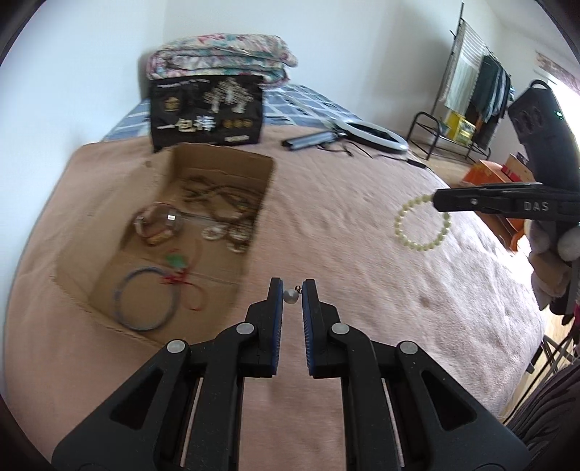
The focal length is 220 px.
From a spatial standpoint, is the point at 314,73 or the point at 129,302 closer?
the point at 129,302

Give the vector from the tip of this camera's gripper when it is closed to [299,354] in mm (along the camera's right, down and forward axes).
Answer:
(8, 76, 44)

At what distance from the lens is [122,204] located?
206mm

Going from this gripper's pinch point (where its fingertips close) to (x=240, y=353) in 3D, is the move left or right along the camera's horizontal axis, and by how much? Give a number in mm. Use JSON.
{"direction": "left", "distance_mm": 17}

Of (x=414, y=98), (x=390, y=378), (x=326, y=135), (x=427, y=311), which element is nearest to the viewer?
(x=390, y=378)

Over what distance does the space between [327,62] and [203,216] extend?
166.5cm

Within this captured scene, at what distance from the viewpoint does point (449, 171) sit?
1591 millimetres

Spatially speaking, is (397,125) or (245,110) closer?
(245,110)

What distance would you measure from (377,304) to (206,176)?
0.292m

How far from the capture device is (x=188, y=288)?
0.194m

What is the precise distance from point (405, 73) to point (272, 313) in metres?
2.286

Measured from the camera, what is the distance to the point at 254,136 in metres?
0.441

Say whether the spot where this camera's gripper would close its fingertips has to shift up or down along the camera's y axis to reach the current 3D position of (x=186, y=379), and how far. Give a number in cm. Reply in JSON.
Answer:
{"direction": "down", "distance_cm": 1.6}

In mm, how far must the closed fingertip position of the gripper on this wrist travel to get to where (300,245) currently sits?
137

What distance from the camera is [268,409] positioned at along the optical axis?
5.32 inches

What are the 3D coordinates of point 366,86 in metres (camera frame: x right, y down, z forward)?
(0.642, -1.209, 1.538)

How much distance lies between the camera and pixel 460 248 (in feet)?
1.062

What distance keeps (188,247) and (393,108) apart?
220.7 cm

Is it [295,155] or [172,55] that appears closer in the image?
[295,155]

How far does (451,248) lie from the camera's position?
1.039 feet

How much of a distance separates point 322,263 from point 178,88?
1.277 ft

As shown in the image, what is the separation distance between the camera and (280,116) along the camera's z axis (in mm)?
668

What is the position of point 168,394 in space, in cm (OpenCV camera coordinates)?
(-3.6, 4.8, 4.4)

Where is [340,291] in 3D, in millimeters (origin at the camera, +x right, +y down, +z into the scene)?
(52, 67, 227)

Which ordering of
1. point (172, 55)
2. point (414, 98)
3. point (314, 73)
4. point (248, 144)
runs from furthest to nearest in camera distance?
point (414, 98) > point (314, 73) > point (172, 55) > point (248, 144)

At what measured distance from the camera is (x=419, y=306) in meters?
0.228

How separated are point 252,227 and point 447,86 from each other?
2.100 meters
